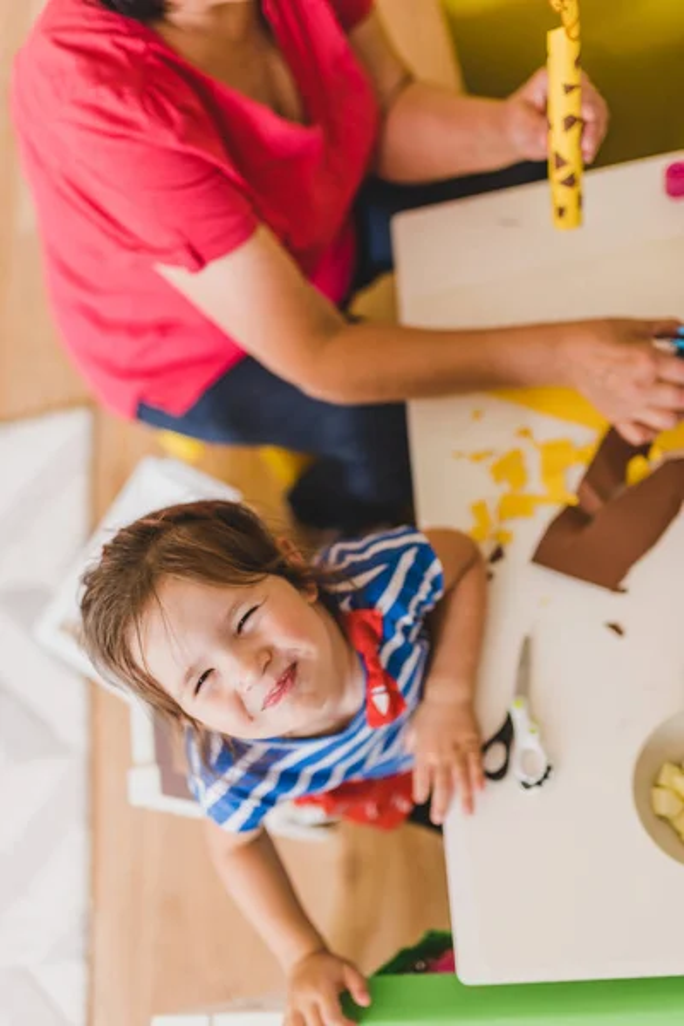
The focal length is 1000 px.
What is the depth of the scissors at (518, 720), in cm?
72.6
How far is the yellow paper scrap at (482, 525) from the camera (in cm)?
81.6
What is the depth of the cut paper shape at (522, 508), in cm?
80.9
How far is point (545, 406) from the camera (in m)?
0.838
